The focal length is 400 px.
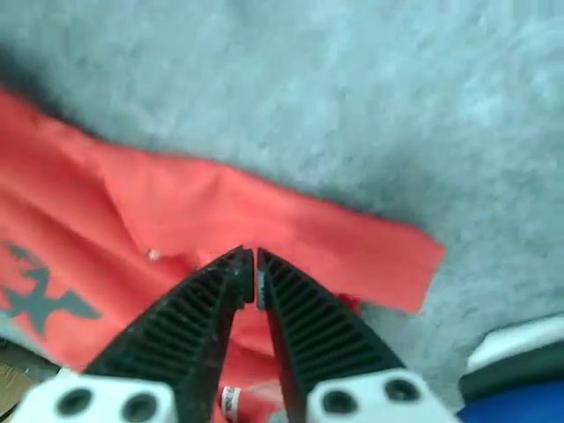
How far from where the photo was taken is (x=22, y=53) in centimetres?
12.1

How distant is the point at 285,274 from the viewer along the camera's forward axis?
0.401 feet

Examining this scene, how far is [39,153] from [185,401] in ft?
0.355

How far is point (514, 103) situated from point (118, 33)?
4.38 inches

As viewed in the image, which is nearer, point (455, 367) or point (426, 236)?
point (426, 236)

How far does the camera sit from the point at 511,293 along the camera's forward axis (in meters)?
0.156

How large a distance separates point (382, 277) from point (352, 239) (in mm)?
18

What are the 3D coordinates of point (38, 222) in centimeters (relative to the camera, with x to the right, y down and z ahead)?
(-9.3, 0.6, 15.6)

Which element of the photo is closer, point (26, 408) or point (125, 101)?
point (26, 408)

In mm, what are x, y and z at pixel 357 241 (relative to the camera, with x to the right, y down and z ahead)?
(28, 12, 140)

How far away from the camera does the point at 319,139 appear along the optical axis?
0.125 metres

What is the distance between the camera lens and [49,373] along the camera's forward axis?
0.268m

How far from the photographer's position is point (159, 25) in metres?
0.110

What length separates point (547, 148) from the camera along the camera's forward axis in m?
0.116

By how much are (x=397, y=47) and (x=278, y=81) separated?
0.033 m

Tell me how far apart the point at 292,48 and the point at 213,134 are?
0.038 meters

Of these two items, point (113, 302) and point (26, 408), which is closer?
point (26, 408)

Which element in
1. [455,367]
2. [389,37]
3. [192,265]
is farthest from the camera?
[455,367]

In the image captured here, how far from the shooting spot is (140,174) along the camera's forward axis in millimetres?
140

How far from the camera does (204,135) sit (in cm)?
13.1

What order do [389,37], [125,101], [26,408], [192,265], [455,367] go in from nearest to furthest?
[26,408]
[389,37]
[125,101]
[192,265]
[455,367]

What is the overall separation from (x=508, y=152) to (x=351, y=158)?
0.045 metres

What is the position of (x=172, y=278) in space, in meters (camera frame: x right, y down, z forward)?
(-0.043, 0.030, 0.165)
